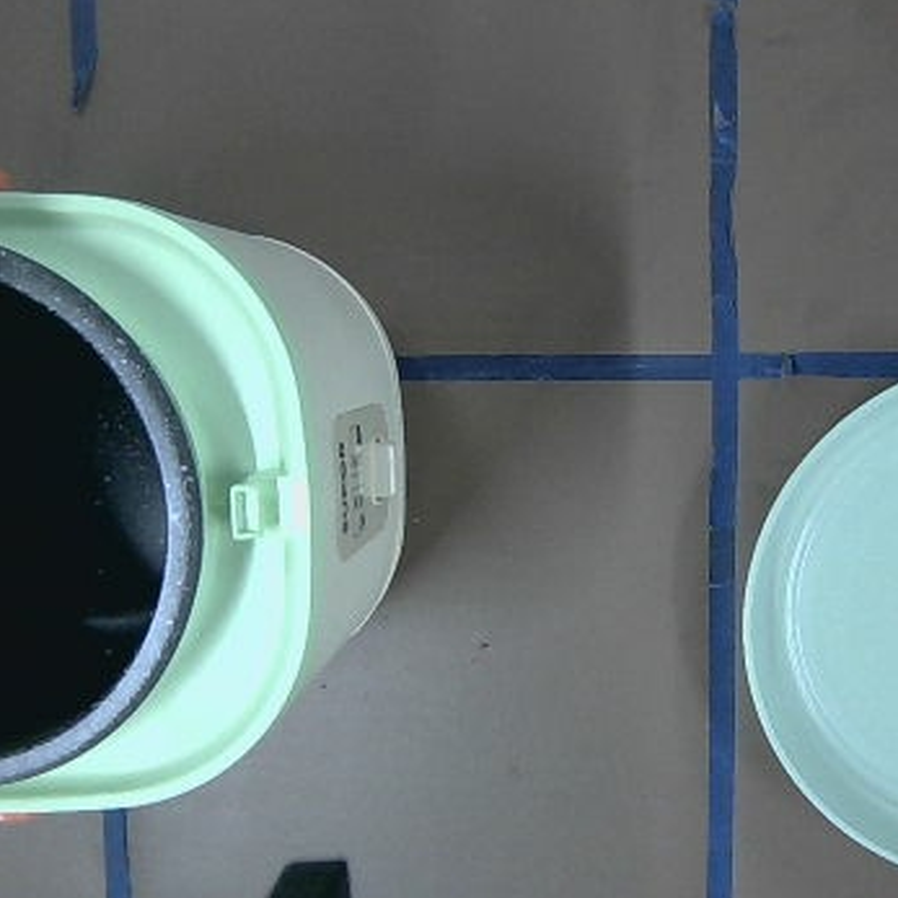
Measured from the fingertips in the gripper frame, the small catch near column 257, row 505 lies 10.2 centimetres left, 3.1 centimetres up and 13.8 centimetres forward.
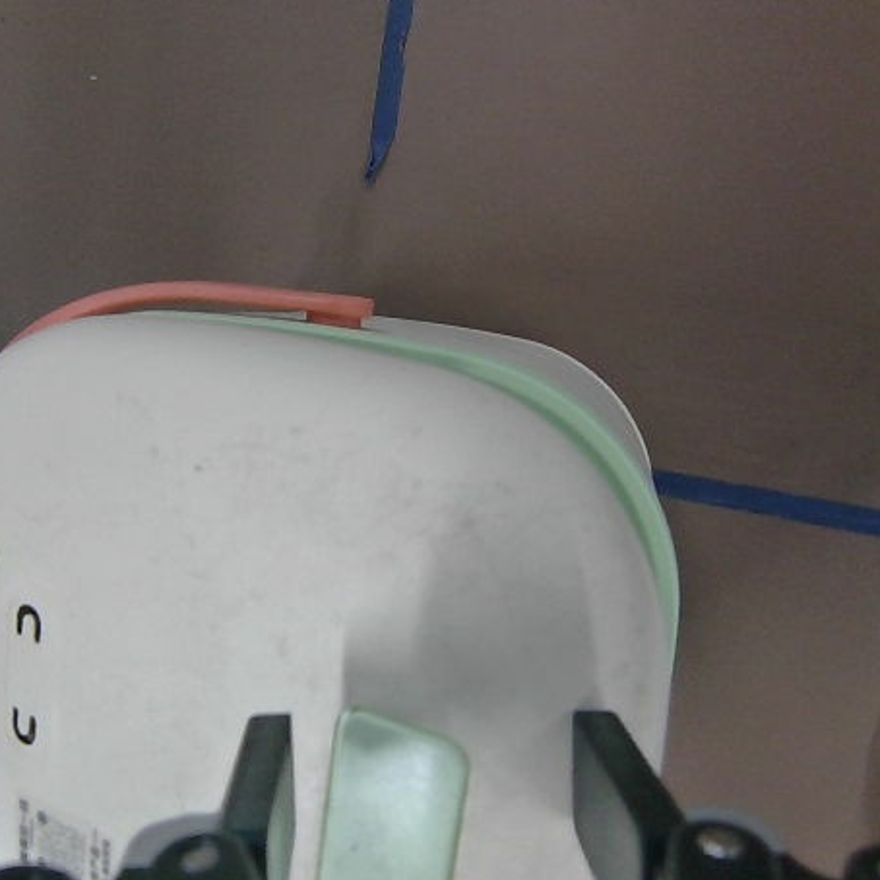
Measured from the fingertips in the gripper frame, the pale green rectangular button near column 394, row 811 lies 0.6 centimetres left, 2.2 centimetres down and 2.6 centimetres forward.
